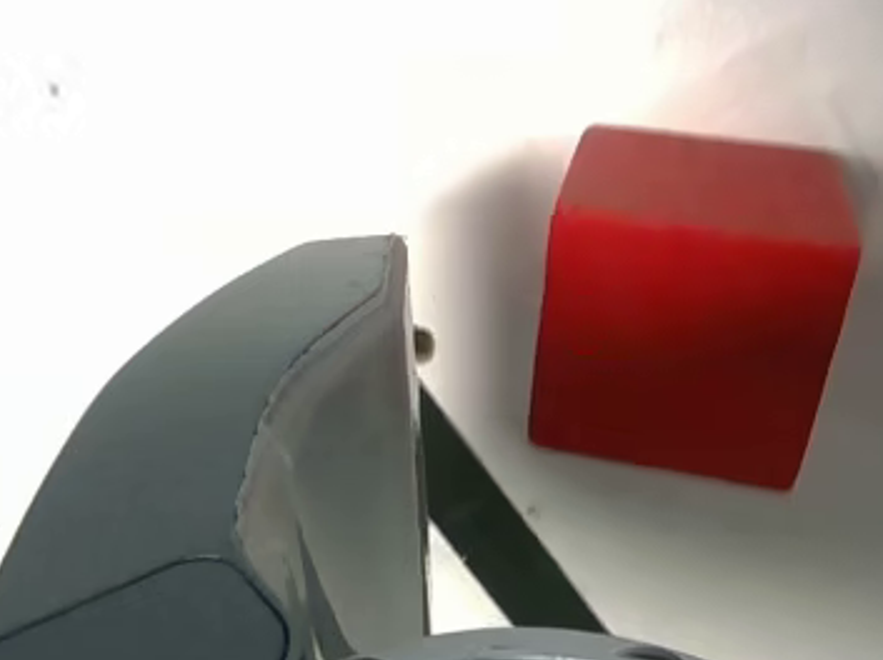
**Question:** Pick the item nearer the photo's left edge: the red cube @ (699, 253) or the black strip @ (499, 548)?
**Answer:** the black strip

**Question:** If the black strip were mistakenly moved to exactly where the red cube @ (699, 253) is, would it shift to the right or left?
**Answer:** right

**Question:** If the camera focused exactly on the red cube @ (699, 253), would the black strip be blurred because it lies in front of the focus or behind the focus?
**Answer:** behind the focus

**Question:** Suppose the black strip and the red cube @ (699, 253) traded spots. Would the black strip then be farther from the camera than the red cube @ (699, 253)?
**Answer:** no

